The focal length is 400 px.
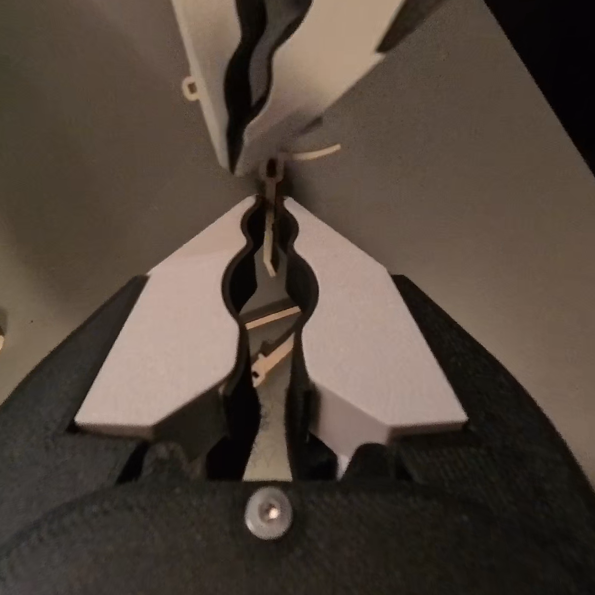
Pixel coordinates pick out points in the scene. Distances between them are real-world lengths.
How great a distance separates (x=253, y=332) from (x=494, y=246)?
10.1cm

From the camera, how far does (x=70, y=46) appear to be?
13.1cm

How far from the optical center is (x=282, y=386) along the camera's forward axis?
0.17m

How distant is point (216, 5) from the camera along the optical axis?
0.295ft

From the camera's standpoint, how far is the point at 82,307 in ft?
0.53

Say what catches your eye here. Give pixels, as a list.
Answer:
- thin wooden strip (270,228)

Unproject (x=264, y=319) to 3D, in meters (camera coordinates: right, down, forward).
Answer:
(-0.014, 0.007, 0.161)

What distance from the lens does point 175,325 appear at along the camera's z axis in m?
0.08

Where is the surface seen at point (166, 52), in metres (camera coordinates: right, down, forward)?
(-0.049, -0.091, 0.133)

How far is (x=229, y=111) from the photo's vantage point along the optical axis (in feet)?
0.37

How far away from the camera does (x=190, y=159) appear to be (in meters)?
0.14

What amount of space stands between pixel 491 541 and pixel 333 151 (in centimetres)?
12.5

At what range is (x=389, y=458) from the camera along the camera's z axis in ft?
0.21

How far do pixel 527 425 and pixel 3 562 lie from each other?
75 mm
